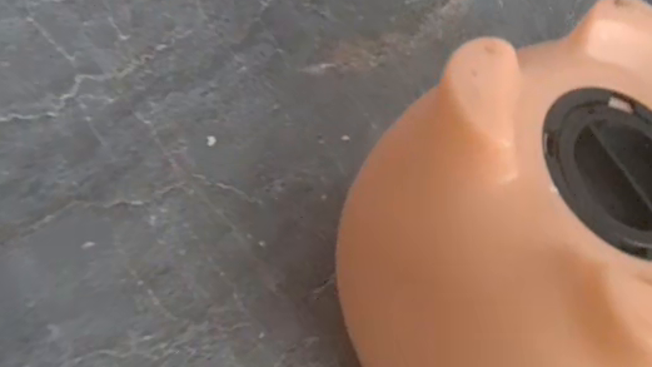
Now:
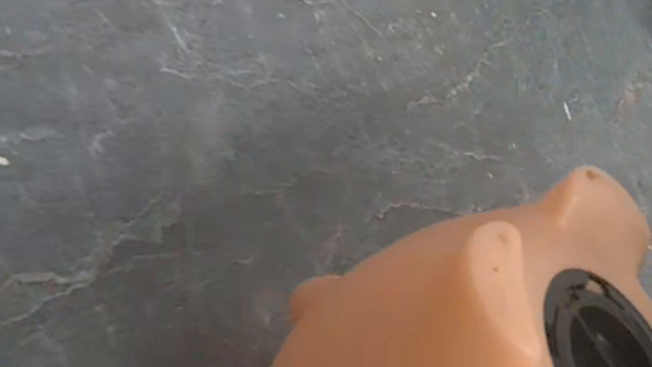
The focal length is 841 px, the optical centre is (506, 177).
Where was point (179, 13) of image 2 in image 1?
out of view
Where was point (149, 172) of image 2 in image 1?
out of view
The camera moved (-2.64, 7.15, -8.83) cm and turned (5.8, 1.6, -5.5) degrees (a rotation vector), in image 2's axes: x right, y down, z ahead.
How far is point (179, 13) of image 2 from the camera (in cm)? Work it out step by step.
Match in image 1: out of view, so can't triangulate
Depth by eye: about 23.6 cm
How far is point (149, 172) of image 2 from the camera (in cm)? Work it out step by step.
Match in image 1: out of view, so can't triangulate
Depth by eye: about 21.1 cm
